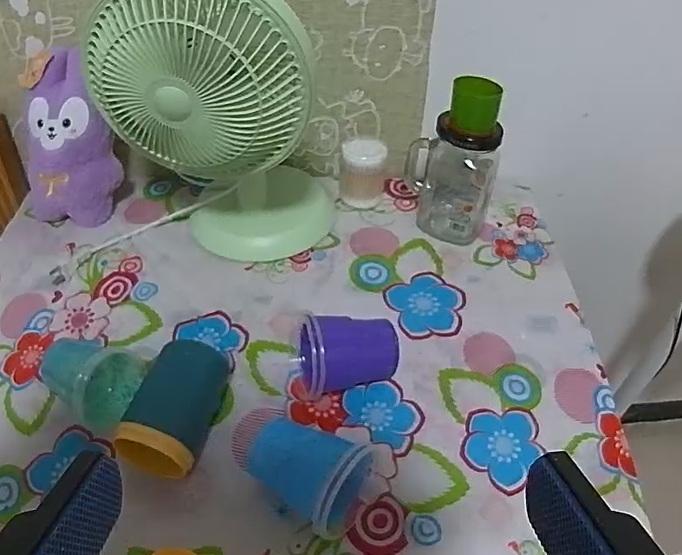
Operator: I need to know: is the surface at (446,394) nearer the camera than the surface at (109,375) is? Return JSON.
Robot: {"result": false}
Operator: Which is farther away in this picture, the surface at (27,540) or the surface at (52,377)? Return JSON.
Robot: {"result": "surface at (52,377)"}
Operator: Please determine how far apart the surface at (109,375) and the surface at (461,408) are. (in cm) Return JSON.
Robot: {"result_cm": 30.4}
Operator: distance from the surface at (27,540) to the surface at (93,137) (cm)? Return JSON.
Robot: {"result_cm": 59.1}
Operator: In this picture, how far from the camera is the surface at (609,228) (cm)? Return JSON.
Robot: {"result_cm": 78.6}
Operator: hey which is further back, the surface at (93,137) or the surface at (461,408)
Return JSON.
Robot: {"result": "surface at (93,137)"}
